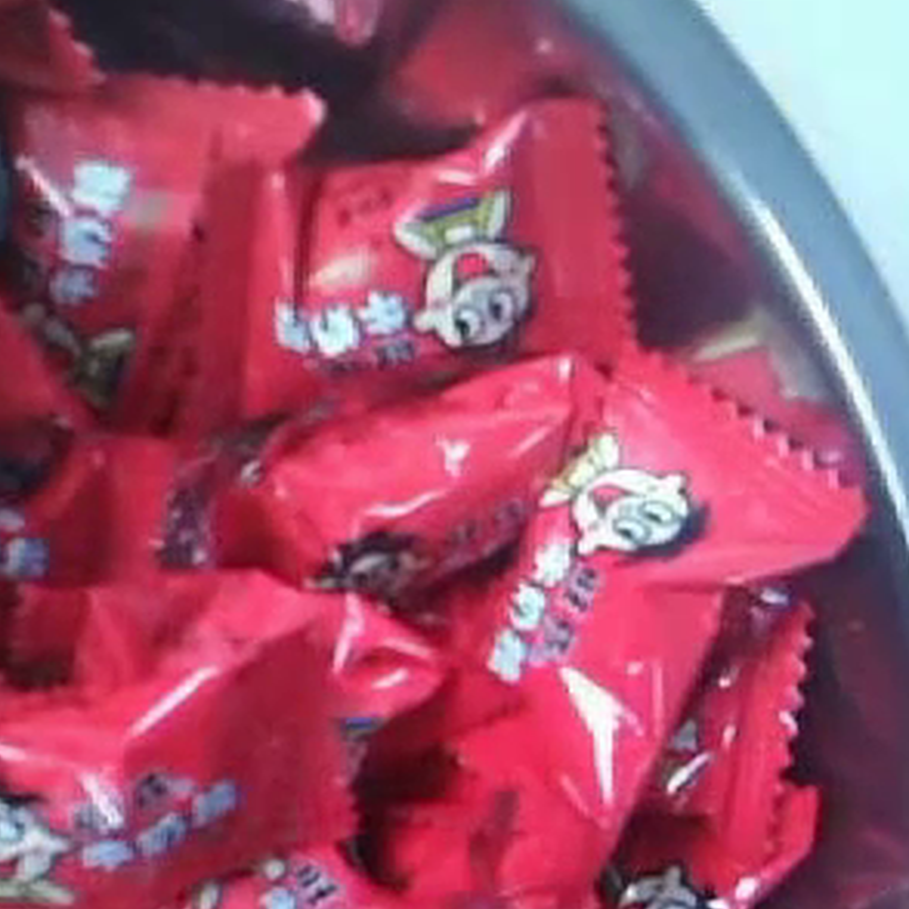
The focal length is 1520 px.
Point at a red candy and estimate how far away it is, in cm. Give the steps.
Position in the image: (400, 273)
Endpoints: (206, 292), (617, 224)
Size in the image = √((617 - 206)² + (292 - 224)²) = 417 px
True size ≈ 3.8 cm
Distance from the camera = focal length · true size / size in the image = 1520 · 3.8 / 417 = 13.9 cm
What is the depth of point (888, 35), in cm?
16.7
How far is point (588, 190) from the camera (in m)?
0.135
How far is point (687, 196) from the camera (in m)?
0.130
